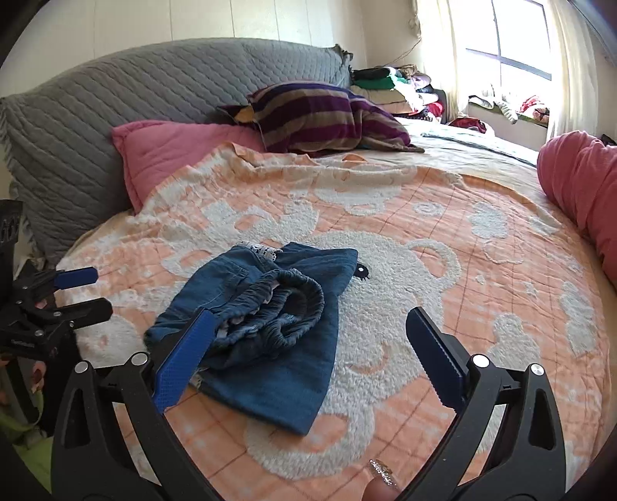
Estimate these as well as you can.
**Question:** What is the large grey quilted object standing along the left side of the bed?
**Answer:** A padded headboard or backrest

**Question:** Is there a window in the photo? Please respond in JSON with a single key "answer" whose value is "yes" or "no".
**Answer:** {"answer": "yes"}

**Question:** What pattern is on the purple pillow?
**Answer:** Stripes

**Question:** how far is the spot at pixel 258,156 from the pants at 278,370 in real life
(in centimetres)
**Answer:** Around 57.6 centimeters

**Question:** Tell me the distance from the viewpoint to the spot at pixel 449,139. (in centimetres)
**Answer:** Around 90.6 centimeters

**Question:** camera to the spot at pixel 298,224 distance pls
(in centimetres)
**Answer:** Around 42.5 centimeters

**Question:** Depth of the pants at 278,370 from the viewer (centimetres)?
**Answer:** Around 19.4 centimeters

